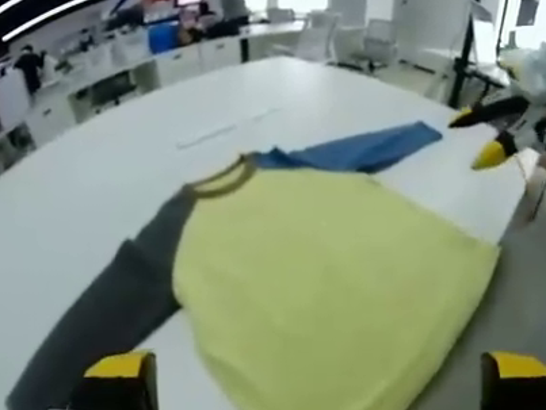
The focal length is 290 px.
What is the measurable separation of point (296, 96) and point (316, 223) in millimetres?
534

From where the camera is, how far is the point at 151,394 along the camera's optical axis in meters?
0.078

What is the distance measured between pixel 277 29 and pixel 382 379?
3.427m

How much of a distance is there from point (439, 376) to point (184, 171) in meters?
0.508

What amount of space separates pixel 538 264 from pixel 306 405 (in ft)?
1.252

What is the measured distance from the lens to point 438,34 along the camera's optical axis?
359.0 cm

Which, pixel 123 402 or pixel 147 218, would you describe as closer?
pixel 123 402

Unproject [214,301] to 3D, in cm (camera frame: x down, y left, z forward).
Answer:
(10.3, 6.6, 30.0)

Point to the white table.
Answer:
(34, 202)

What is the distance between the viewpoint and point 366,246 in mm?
343

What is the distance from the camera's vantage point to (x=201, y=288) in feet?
1.026

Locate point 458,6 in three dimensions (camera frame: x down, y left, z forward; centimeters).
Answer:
(-332.7, -272.2, 303.8)

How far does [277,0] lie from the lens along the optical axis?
492.6cm

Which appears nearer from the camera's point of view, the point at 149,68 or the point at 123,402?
the point at 123,402

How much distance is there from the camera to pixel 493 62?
829 millimetres

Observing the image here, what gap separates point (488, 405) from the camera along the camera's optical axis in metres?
0.058

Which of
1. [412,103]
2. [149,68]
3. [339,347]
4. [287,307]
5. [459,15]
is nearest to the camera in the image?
[339,347]

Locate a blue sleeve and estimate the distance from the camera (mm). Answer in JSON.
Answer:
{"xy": [359, 148], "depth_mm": 536}

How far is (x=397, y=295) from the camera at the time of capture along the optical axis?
0.936 feet

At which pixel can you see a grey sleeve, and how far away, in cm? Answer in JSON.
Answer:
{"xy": [107, 315], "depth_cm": 29.3}
